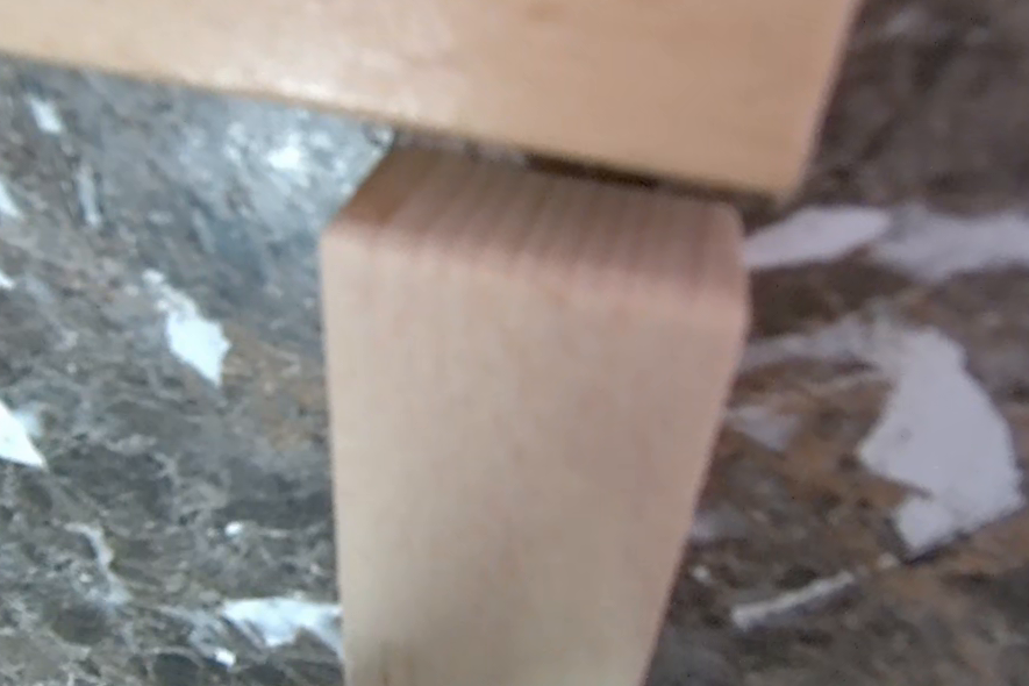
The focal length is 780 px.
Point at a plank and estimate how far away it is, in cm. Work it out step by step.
Position in the image: (522, 629)
Endpoints: (335, 501), (676, 567)
Span in the image = sqrt((676 - 335)^2 + (567 - 501)^2) = 347 px
Actual span ≈ 2.8 cm
Distance from the camera = focal length * actual span / span in the image = 780 * 2.8 / 347 = 6.3 cm
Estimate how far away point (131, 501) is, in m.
0.100
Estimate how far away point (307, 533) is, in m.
0.095
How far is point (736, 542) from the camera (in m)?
0.080
